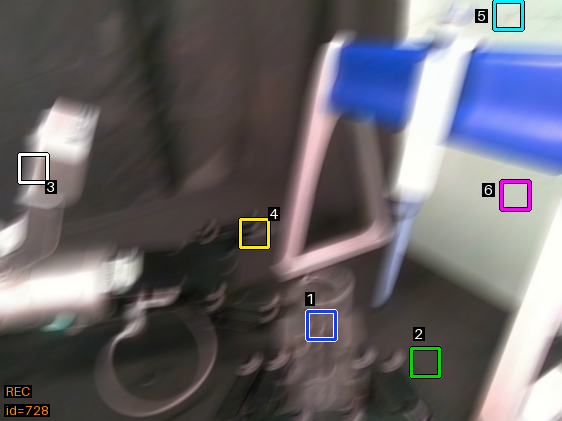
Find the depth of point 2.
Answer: Point 2 sits about 383 mm away.
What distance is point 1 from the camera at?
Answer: 133 mm or so.
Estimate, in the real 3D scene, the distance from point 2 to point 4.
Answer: ~208 mm
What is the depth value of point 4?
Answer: Around 376 mm.
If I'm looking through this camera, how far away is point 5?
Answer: 621 mm.
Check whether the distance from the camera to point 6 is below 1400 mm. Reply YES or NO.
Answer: YES
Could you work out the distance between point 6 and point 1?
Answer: Roughly 714 mm.
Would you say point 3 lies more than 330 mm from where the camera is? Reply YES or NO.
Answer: NO
